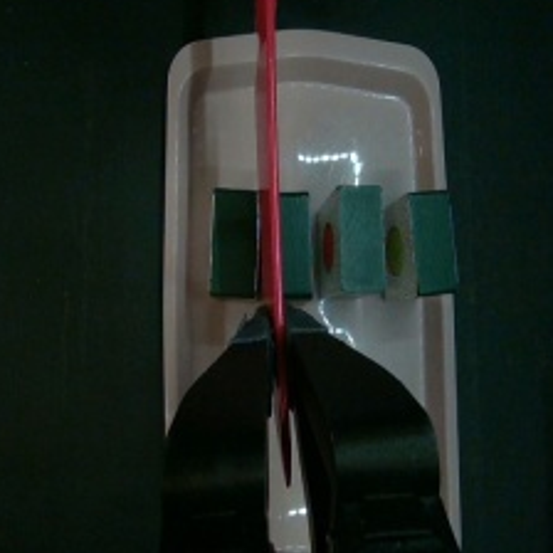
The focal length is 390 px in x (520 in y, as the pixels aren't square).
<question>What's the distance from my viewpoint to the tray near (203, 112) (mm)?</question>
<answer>248</answer>
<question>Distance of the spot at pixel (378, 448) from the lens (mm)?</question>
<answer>73</answer>
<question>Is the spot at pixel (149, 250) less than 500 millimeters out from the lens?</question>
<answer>yes</answer>
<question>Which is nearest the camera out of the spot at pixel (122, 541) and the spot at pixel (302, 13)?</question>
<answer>spot at pixel (122, 541)</answer>
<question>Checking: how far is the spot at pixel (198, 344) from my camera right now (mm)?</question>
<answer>236</answer>
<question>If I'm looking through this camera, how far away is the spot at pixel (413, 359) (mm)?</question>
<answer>251</answer>
